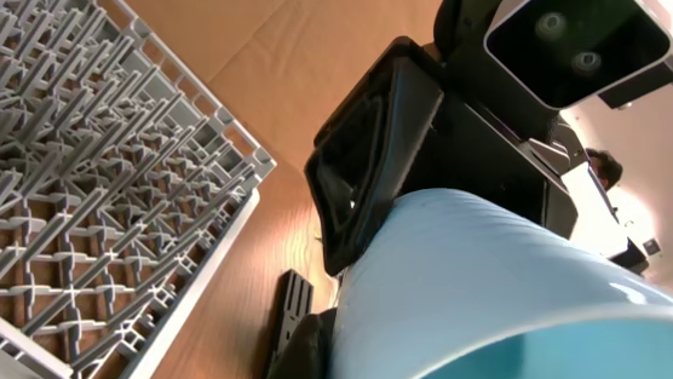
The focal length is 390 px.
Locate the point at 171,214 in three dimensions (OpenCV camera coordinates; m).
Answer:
(-0.235, 0.036, 0.556)

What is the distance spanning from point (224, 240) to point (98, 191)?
21.8cm

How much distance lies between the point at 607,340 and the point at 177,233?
54.9cm

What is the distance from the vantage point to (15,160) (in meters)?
0.416

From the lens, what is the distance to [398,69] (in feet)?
0.447

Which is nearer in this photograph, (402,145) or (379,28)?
(402,145)

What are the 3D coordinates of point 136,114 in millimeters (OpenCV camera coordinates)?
(-313, -117, 610)

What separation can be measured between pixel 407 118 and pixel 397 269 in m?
0.064

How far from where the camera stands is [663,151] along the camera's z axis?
12.717 ft

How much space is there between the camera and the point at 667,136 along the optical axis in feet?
12.412

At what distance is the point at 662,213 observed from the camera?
422.3 centimetres

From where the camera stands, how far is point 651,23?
0.120 meters

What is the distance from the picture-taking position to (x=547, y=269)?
5.9cm

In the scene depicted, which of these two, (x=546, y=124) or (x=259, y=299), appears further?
(x=259, y=299)

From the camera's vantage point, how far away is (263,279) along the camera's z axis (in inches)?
26.08

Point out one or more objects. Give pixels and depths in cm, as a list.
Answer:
- small blue cup (488, 292): 5.8 cm

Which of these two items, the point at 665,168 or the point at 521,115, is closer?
the point at 521,115

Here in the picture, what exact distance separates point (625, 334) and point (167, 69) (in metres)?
0.732
